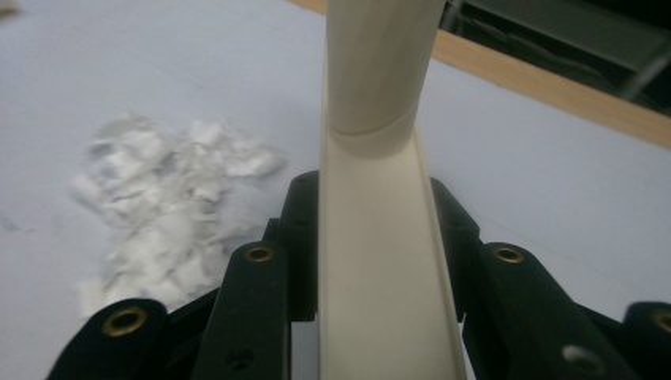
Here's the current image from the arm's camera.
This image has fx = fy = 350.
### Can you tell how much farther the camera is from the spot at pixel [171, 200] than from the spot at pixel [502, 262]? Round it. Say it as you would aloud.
Twelve centimetres.

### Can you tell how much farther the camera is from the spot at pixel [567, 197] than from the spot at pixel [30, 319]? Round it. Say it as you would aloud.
Nine centimetres.

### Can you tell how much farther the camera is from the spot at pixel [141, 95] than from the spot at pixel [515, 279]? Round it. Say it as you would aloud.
Seventeen centimetres.

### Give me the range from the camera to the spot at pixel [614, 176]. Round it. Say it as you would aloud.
Twenty-six centimetres.

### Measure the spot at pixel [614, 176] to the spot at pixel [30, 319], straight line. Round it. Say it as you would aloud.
Thirty-six centimetres.

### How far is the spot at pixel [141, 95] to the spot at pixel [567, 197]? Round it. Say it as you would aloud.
Thirty centimetres.

